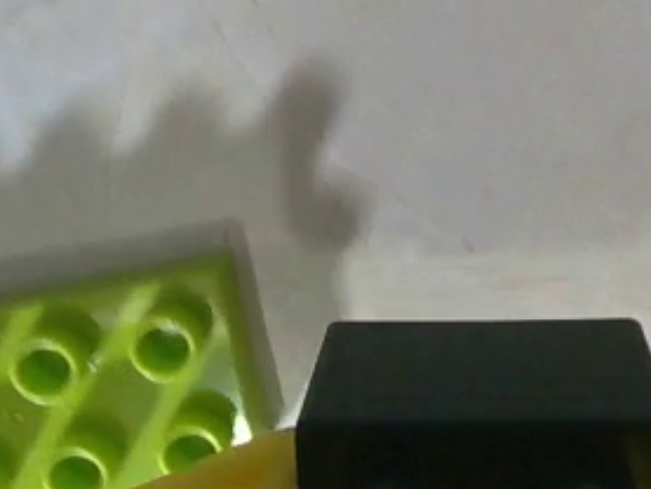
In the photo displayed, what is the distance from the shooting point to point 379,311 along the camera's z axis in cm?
14.2

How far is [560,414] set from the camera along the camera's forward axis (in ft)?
0.258

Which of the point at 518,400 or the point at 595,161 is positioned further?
the point at 595,161

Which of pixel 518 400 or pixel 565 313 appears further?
pixel 565 313

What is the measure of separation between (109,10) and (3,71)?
0.017m

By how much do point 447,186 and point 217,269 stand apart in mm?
35

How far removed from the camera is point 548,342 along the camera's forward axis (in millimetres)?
92

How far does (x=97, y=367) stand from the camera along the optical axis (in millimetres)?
135

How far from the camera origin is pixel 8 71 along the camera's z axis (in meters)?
0.135

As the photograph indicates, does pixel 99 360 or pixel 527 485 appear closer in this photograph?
pixel 527 485

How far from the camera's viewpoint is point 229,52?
5.17 inches

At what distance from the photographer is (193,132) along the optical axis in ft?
0.445

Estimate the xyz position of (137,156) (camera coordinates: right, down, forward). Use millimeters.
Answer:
(-26, -13, 137)

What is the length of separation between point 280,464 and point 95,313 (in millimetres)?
55

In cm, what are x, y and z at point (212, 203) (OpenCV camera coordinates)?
(-1.6, -0.6, 13.9)

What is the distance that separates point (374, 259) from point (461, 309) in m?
0.015

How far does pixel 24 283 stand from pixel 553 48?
0.276ft

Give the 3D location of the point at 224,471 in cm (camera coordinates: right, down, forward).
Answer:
(-0.8, 2.0, 8.6)

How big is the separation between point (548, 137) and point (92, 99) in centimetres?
6.5

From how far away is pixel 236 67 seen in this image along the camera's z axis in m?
0.132

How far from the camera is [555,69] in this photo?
0.128 m
